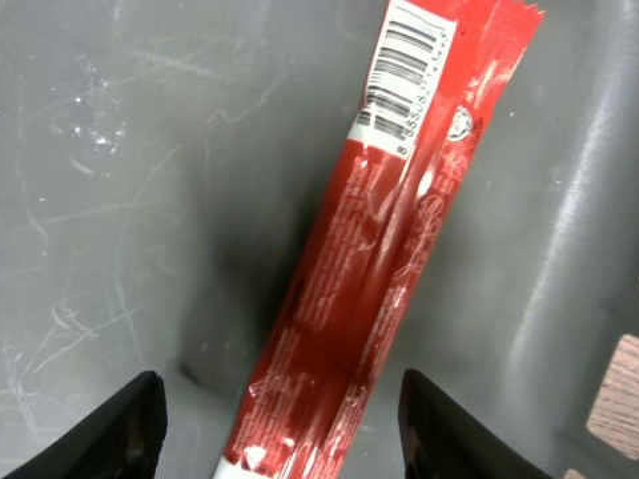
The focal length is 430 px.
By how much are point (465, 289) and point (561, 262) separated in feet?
0.09

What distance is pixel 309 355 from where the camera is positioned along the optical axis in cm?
10.2

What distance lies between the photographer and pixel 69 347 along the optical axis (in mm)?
102

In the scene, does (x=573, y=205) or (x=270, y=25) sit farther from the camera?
(x=573, y=205)

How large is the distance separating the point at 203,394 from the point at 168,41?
0.09 meters

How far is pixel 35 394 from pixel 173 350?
36 millimetres

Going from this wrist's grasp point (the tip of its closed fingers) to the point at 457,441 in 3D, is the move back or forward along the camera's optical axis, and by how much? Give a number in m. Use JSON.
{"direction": "back", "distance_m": 0.028}

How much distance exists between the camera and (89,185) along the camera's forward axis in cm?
9.7

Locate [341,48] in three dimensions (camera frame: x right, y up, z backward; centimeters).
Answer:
(0.5, 4.6, -10.5)

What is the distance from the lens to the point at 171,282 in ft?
0.34

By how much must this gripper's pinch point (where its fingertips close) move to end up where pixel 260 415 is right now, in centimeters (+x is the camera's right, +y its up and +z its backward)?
(-0.5, -0.9, -0.8)

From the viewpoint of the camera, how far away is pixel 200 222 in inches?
4.09

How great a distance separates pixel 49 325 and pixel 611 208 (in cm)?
14.5

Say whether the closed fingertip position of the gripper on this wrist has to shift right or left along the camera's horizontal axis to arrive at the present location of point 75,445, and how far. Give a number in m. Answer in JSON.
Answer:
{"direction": "left", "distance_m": 0.027}

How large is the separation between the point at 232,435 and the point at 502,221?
0.09m

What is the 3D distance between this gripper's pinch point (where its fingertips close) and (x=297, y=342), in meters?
0.01

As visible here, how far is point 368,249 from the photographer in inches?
3.95

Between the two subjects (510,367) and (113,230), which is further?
(510,367)

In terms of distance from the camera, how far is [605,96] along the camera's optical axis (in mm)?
119

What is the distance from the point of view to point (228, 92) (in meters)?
0.10

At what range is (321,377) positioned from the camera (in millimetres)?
102

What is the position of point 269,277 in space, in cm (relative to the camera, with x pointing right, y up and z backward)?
(-1.3, -1.0, -10.9)

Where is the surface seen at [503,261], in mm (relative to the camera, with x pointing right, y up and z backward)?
(50, -6, -122)

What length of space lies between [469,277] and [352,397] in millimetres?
46

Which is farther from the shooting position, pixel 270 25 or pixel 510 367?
pixel 510 367
